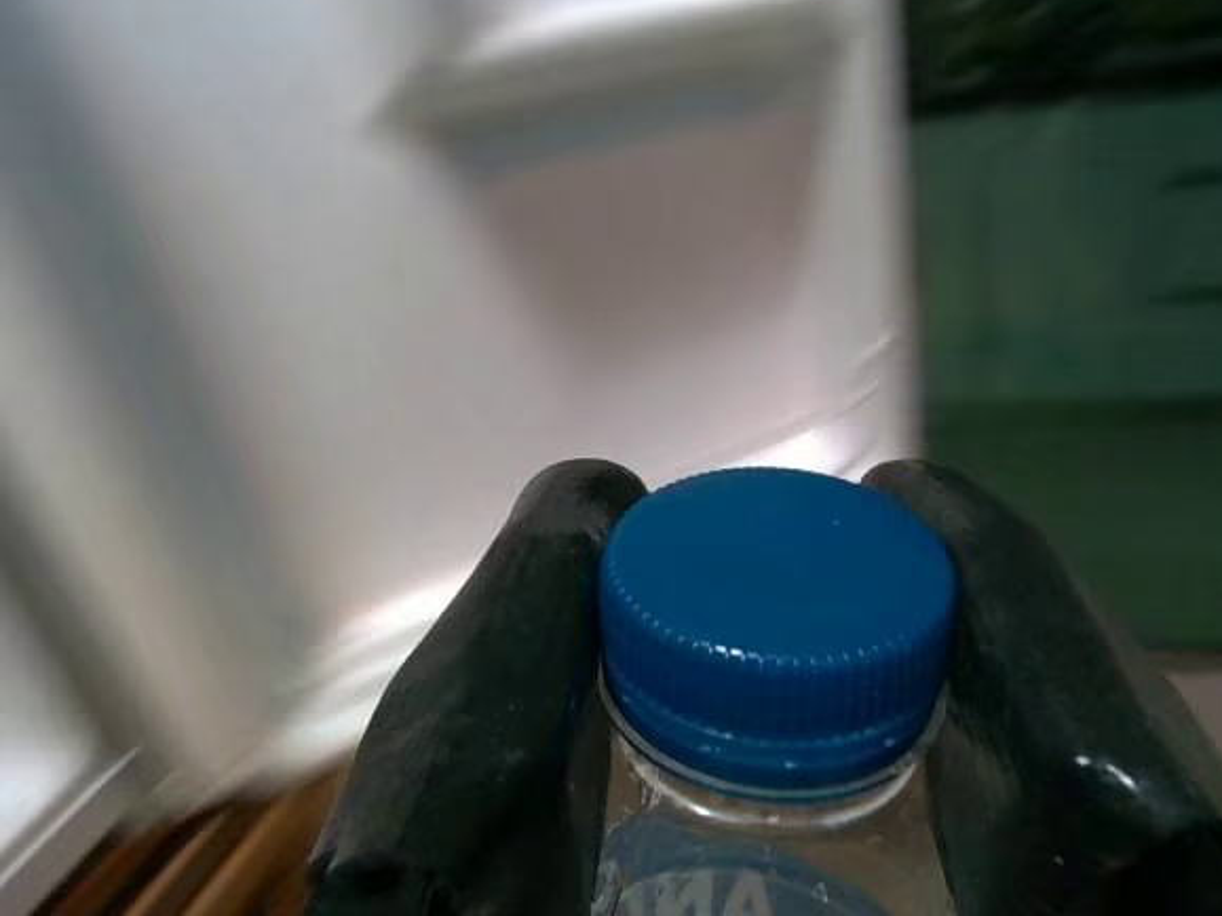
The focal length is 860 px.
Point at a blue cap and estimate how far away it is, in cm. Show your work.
Location: (781, 600)
Endpoints: (601, 610), (947, 649)
Apparent span = √((947 − 601)² + (649 − 610)²) = 348 px
True span ≈ 2.6 cm
Depth = focal length × true span ÷ apparent span = 860 × 2.6 ÷ 348 = 6.4 cm
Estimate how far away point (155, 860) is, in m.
0.274
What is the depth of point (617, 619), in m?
0.066
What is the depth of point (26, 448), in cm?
21.1
